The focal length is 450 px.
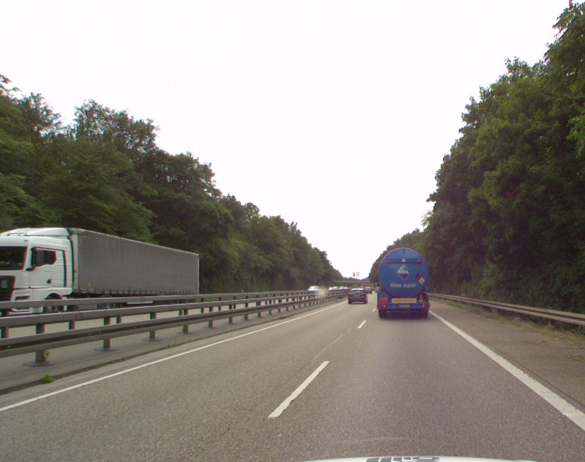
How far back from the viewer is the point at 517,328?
14494 mm

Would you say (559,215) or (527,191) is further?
(559,215)

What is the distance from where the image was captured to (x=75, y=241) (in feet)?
79.0

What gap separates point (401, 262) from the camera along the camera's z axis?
20.1 meters

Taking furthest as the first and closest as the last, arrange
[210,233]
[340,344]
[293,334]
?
[210,233], [293,334], [340,344]

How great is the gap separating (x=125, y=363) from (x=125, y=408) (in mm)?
4463

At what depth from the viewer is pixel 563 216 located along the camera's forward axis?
1728cm

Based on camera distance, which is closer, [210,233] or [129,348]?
[129,348]

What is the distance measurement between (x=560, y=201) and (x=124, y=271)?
74.0ft

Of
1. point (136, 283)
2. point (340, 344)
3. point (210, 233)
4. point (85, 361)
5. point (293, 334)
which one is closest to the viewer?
point (85, 361)

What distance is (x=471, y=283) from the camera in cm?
4292

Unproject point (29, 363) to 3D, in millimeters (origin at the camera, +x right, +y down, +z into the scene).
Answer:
(-4761, 2532, 9661)

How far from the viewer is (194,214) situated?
53.5 meters

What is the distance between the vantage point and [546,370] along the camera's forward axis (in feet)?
23.0

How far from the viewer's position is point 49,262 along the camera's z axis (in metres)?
22.1

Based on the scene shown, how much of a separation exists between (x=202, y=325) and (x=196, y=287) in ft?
59.9

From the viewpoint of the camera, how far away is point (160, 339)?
1378 centimetres

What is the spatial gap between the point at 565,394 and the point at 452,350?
15.5ft

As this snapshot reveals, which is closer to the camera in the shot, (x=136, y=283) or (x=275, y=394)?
(x=275, y=394)

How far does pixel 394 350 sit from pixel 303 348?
7.94ft

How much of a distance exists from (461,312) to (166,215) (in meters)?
38.2

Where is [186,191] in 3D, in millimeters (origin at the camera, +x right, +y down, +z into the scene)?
(-10775, -3938, 54771)

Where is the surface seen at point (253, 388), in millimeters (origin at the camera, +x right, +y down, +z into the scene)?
(-552, 2403, 7072)
